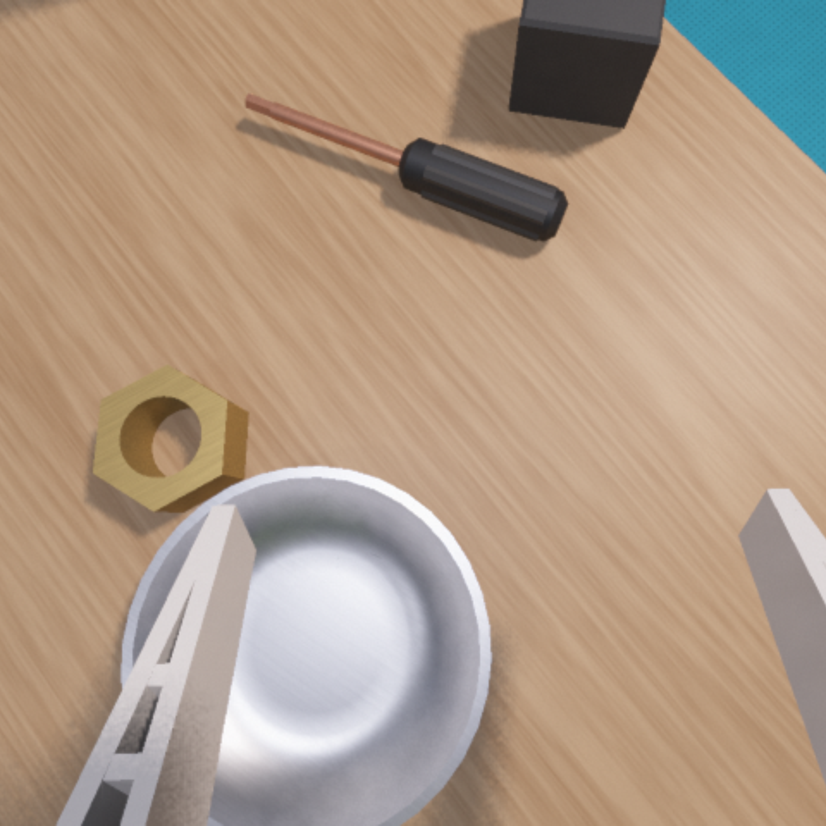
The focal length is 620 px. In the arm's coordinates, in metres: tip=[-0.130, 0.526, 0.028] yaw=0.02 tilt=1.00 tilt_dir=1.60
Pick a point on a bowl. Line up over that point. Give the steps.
Bowl: at (338, 653)
Going straight down, the gripper lands at: (481, 522)
Error right in the image ≈ -0.046 m
Error up in the image ≈ -0.038 m
Image right, in the arm's axes = (cos(yaw), sin(yaw)) = (cos(0.02), sin(0.02)) = (1.000, 0.020)
Image up, in the arm's axes = (-sin(yaw), cos(yaw)) = (-0.020, 1.000)
Move = error right × image right + error up × image up = -0.046 × (1.000, 0.020) + (-0.038) × (-0.020, 1.000) = (-0.045, -0.039) m
New position = tip + move = (-0.130, 0.526) + (-0.045, -0.039) = (-0.175, 0.487) m
Length of the move = √((-0.045)² + (-0.039)²) = 0.060 m
Lined up before the move (within 0.02 m)? 0.060 ≥ 0.02, so no
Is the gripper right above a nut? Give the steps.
Nut: at (140, 425)
Going straight down, the gripper lands at: (481, 522)
Error right in the image ≈ -0.107 m
Error up in the image ≈ 0.033 m
Image right, in the arm's axes = (cos(yaw), sin(yaw)) = (cos(0.02), sin(0.02)) = (1.000, 0.020)
Image up, in the arm's axes = (-sin(yaw), cos(yaw)) = (-0.020, 1.000)
Move = error right × image right + error up × image up = -0.107 × (1.000, 0.020) + 0.033 × (-0.020, 1.000) = (-0.108, 0.031) m
New position = tip + move = (-0.130, 0.526) + (-0.108, 0.031) = (-0.238, 0.557) m
Length of the move = √((-0.108)² + 0.031²) = 0.112 m
Lined up (within 0.02 m)? 0.112 ≥ 0.02, so no
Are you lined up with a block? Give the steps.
Block: at (584, 57)
Going straight down, the gripper lands at: (481, 522)
Error right in the image ≈ 0.037 m
Error up in the image ≈ 0.141 m
Image right, in the arm's axes = (cos(yaw), sin(yaw)) = (cos(0.02), sin(0.02)) = (1.000, 0.020)
Image up, in the arm's axes = (-sin(yaw), cos(yaw)) = (-0.020, 1.000)
Move = error right × image right + error up × image up = 0.037 × (1.000, 0.020) + 0.141 × (-0.020, 1.000) = (0.034, 0.142) m
New position = tip + move = (-0.130, 0.526) + (0.034, 0.142) = (-0.096, 0.668) m
Length of the move = √(0.034² + 0.142²) = 0.146 m
Lined up (within 0.02 m)? 0.146 ≥ 0.02, so no
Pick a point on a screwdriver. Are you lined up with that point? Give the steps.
Screwdriver: at (448, 176)
Going straight down, the gripper lands at: (481, 522)
Error right in the image ≈ -0.007 m
Error up in the image ≈ 0.111 m
Image right, in the arm's axes = (cos(yaw), sin(yaw)) = (cos(0.02), sin(0.02)) = (1.000, 0.020)
Image up, in the arm's axes = (-sin(yaw), cos(yaw)) = (-0.020, 1.000)
Move = error right × image right + error up × image up = -0.007 × (1.000, 0.020) + 0.111 × (-0.020, 1.000) = (-0.009, 0.111) m
New position = tip + move = (-0.130, 0.526) + (-0.009, 0.111) = (-0.139, 0.637) m
Length of the move = √((-0.009)² + 0.111²) = 0.111 m
Lined up (within 0.02 m)? 0.111 ≥ 0.02, so no
